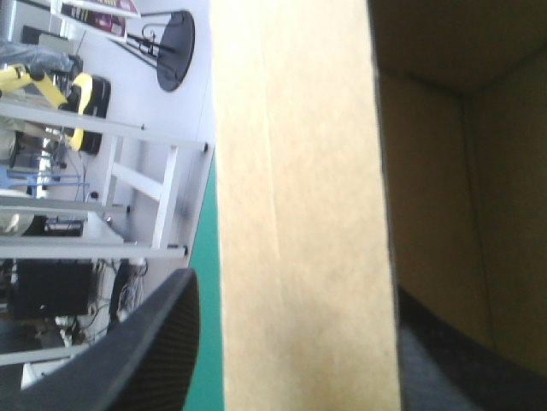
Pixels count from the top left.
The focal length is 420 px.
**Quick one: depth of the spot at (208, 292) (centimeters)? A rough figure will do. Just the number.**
52

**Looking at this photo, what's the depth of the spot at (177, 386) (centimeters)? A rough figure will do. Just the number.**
10

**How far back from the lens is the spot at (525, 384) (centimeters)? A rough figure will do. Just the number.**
6

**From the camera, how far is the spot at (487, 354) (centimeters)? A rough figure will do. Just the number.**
7

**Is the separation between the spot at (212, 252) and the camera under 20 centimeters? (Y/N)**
N.

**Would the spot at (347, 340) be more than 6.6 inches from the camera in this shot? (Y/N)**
N.

